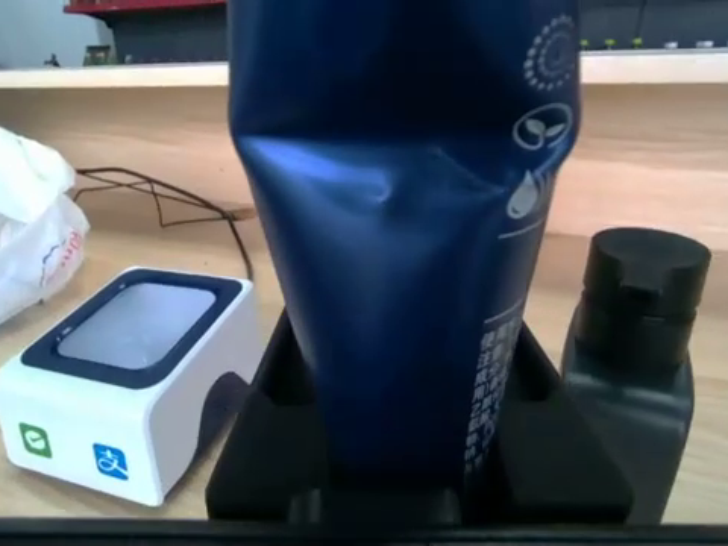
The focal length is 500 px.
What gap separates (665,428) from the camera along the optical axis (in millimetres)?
129

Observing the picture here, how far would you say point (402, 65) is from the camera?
0.04m

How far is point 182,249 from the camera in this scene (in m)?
0.51

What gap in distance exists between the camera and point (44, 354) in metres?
0.24

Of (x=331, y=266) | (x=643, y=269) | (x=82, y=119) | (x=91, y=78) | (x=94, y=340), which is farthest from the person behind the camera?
(x=82, y=119)

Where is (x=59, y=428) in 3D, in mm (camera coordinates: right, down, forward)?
(-136, 69, 218)

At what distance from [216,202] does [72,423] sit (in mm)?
468

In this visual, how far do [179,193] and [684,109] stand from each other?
57.5 cm

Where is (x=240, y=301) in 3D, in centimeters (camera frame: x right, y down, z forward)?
(-6.8, 1.5, 27.2)

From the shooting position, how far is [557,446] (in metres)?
0.07

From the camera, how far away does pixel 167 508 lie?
0.23 metres

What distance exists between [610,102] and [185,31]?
181.9 centimetres

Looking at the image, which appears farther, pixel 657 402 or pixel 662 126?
pixel 662 126

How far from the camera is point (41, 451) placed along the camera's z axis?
0.23 m

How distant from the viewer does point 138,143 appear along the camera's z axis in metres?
0.67

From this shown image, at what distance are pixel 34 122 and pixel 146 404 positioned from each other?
2.283 ft

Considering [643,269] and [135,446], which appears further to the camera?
[135,446]
